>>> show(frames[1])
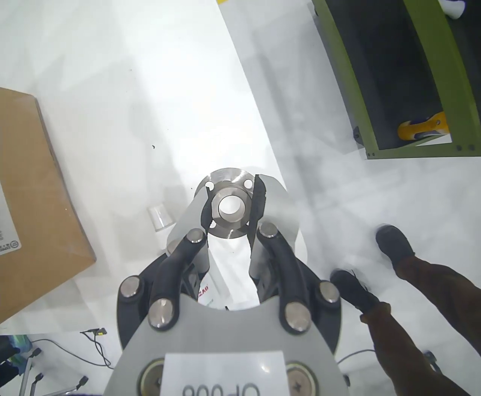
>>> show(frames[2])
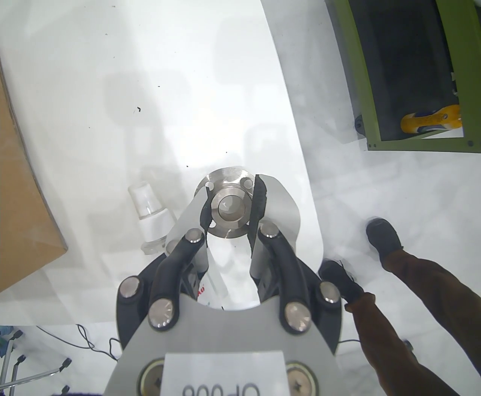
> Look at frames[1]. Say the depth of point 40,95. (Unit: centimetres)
Approx. 21.2cm
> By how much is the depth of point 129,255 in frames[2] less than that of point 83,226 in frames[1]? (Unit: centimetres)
4.7cm
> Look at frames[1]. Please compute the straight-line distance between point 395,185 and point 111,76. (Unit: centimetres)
Approx. 98.0cm
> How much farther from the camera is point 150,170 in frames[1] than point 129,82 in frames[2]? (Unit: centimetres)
5.8cm
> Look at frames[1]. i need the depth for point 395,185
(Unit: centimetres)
Approx. 71.3cm
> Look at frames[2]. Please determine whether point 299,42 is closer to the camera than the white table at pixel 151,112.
No
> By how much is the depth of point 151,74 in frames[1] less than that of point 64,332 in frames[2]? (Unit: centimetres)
92.1cm
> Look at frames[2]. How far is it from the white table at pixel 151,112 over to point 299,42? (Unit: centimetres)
Approx. 77.2cm
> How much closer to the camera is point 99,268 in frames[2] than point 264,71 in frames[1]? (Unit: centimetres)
53.0cm
